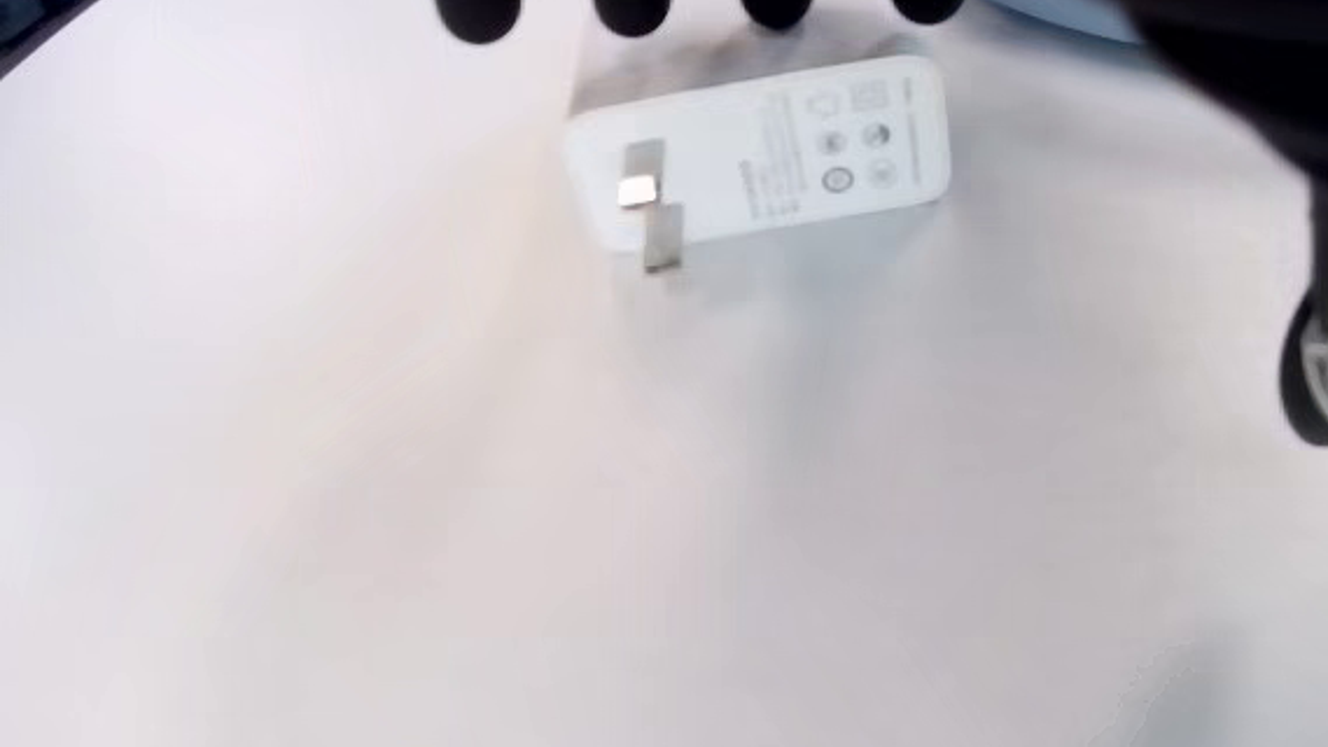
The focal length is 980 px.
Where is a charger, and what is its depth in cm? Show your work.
Position in the image: (771, 166)
Endpoints: (566, 143), (924, 54)
Size in the image = √((924 − 566)² + (143 − 54)²) = 369 px
Actual size ≈ 6.2 cm
Depth = focal length × actual size ÷ size in the image = 980 × 6.2 ÷ 369 = 16.5 cm
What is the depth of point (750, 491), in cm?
13.8
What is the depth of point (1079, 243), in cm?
16.1
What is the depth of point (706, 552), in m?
0.132
